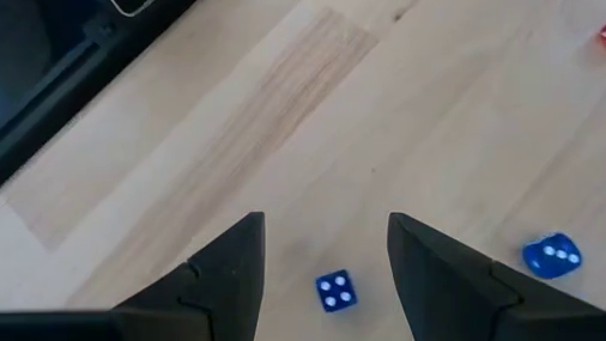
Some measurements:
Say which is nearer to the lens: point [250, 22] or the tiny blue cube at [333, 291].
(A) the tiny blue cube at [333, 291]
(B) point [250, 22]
A
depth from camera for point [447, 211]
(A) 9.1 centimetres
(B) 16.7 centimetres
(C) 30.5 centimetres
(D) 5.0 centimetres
B
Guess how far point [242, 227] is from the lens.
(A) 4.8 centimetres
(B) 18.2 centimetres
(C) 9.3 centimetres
C
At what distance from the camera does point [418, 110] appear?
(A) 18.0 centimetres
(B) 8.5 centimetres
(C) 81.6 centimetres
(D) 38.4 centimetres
A
